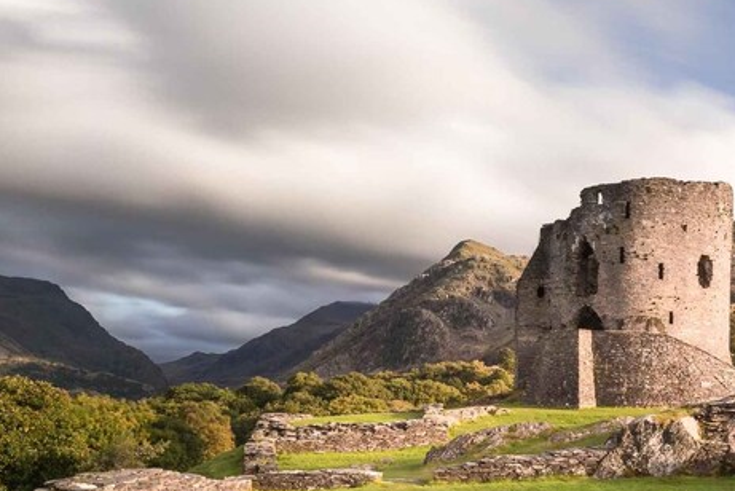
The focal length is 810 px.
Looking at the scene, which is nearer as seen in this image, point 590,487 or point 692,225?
point 590,487

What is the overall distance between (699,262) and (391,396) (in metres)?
35.5

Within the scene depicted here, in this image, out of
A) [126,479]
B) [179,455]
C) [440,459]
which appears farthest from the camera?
[179,455]

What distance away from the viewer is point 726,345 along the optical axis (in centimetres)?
3690

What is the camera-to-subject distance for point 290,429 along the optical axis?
29.9 m

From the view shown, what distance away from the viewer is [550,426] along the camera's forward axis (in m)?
25.6

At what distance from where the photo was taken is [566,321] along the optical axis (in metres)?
39.1

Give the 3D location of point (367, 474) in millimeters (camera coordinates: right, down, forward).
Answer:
(6, 6590, 22912)

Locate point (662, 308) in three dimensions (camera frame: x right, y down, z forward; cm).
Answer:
(1316, 285, 3588)

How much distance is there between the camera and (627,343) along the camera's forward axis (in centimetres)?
3327

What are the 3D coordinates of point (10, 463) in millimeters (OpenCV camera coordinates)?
(-15977, 9781, 35768)

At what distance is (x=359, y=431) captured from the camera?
98.2 ft

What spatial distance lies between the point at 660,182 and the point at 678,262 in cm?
365

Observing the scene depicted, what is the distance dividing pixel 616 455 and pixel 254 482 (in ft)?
33.0

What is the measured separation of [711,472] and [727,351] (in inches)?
736

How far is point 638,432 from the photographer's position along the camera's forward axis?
21.5 metres

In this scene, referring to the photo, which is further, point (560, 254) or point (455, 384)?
point (455, 384)

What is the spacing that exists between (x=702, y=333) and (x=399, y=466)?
57.5 ft

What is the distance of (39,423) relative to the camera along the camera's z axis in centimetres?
3838

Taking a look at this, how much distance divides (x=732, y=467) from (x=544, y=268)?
22.9 metres

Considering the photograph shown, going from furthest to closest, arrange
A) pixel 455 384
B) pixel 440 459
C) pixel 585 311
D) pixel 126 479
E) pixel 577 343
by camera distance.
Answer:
pixel 455 384, pixel 585 311, pixel 577 343, pixel 440 459, pixel 126 479

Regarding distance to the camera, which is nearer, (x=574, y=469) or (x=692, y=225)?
(x=574, y=469)

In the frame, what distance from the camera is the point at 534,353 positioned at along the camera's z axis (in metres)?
42.3
